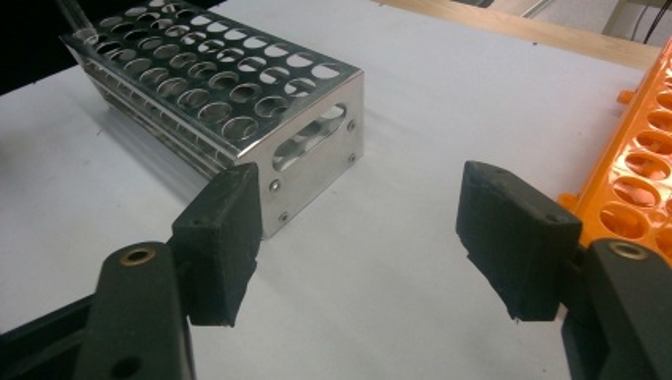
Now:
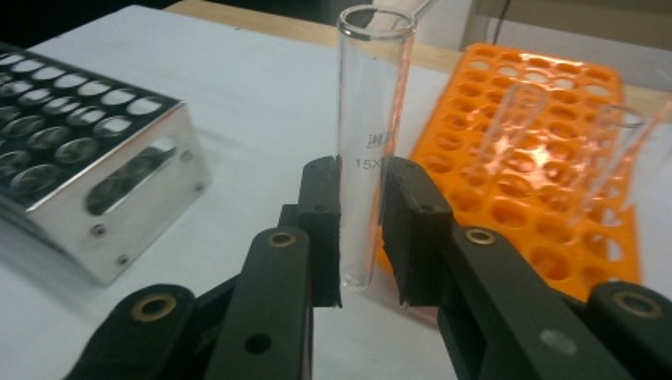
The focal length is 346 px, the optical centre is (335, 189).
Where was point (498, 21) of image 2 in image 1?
[658, 11]
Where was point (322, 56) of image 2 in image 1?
[472, 37]
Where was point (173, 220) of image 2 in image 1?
[326, 186]
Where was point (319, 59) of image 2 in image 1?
[469, 40]
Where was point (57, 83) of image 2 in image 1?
[245, 43]
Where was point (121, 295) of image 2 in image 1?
[280, 248]
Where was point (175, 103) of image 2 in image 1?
[355, 71]
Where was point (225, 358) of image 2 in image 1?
on the gripper
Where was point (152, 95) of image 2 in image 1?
[333, 61]
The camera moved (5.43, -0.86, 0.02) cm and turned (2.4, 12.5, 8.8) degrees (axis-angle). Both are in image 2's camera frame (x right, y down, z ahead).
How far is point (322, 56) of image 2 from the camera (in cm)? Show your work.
Match in image 1: (472, 37)
Lens distortion: small
Corrected for the turn = (472, 37) rotated by (-2.4, -12.5, -8.8) degrees = (368, 49)
Disparity in x = 368 - 322 = 46 px
Pixels from centre = 368 - 335 = 33 px
Depth = (focal length * move right - pixels from centre * move ahead) / disparity = (346 * 5.43 - 33 * 0.02) / 46 = (1878.78 - 0.66) / 46 = 1878.12 / 46 = 40.8 cm
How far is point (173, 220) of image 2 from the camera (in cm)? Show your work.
Match in image 1: (326, 186)
Lens distortion: small
Corrected for the turn = (326, 186) rotated by (-2.4, -12.5, -8.8) degrees = (250, 208)
Disparity in x = 250 - 173 = 77 px
Pixels from centre = 250 - 335 = -85 px
Depth = (focal length * move right - pixels from centre * move ahead) / disparity = (346 * 5.43 - (-85) * 0.02) / 77 = (1878.78 - (-1.7)) / 77 = 1880.48 / 77 = 24.4 cm
